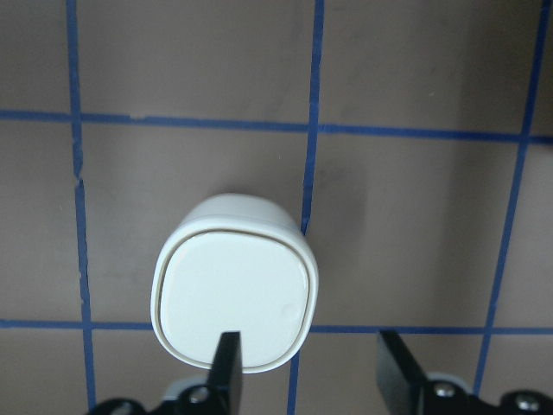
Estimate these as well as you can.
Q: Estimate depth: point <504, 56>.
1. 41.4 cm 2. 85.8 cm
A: 1
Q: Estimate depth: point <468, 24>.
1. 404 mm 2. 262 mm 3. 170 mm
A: 1
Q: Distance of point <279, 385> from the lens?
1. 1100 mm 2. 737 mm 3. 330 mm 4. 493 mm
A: 4
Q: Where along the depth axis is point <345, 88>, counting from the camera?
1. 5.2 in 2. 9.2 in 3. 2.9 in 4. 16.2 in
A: 4
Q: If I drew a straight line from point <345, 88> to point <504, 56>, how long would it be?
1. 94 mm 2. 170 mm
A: 2
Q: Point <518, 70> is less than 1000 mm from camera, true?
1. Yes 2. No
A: 1
